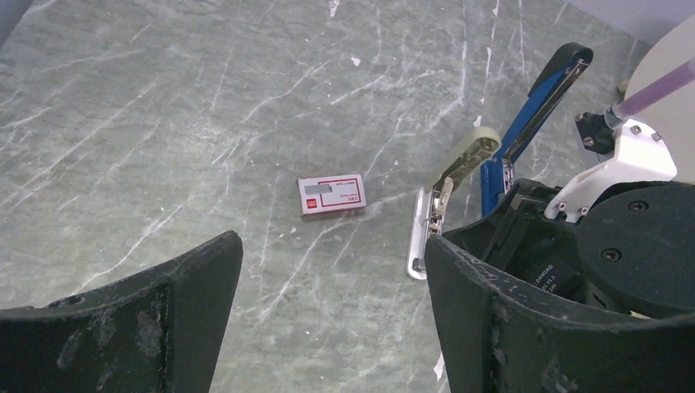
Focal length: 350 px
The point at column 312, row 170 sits 15.2 inches from the camera.
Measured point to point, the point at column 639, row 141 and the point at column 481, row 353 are 7.7 inches apart.
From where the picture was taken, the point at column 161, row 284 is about 3.5 inches away.
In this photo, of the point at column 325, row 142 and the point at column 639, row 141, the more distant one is the point at column 325, row 142.
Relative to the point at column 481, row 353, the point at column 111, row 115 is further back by 10.0 inches.
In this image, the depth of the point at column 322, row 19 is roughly 17.1 inches.
